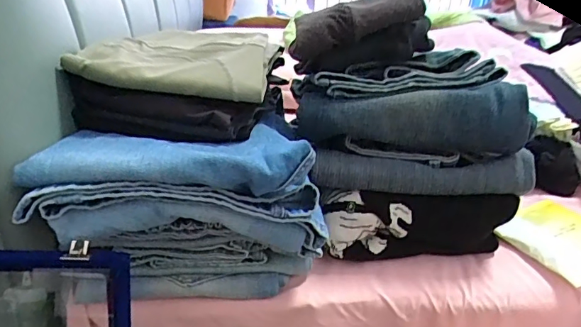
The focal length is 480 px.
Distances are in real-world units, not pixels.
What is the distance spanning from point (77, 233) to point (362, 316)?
1.011ft

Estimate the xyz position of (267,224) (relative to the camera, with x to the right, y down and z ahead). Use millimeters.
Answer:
(-21, 57, 447)

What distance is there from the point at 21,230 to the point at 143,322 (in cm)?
15.9

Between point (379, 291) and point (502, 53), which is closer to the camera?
point (379, 291)

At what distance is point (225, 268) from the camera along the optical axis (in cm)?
51.0

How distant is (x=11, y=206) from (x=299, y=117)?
29.7 centimetres

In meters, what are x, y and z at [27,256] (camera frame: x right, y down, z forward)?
(-0.239, 0.084, 0.433)

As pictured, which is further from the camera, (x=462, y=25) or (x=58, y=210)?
(x=462, y=25)

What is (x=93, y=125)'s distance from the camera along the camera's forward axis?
0.519 meters

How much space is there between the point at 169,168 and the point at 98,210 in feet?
0.261

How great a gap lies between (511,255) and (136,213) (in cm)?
44.6

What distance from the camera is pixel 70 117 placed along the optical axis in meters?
0.512

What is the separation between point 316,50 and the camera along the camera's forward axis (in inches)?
20.70

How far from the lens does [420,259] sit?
0.575 m

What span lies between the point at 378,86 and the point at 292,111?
0.528 m

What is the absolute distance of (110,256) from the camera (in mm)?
420

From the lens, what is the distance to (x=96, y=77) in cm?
49.0

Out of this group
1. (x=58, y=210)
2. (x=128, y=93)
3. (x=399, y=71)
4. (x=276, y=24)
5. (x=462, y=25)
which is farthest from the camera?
(x=276, y=24)

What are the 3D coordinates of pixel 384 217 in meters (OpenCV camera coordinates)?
(0.109, 0.062, 0.546)

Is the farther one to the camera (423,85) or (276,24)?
(276,24)

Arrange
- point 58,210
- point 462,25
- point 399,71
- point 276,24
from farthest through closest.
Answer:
point 276,24 > point 462,25 > point 399,71 > point 58,210

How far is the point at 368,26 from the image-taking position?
52.2 centimetres

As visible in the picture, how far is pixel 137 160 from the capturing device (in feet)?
1.351
